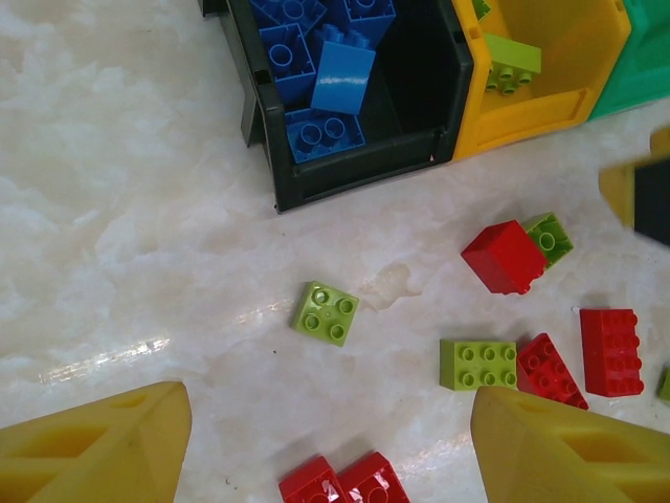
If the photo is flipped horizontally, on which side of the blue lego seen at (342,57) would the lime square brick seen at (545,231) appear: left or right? left
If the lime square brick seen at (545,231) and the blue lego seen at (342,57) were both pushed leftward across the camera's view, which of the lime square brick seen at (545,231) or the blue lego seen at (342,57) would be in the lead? the blue lego
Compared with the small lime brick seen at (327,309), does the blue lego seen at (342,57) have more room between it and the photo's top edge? no
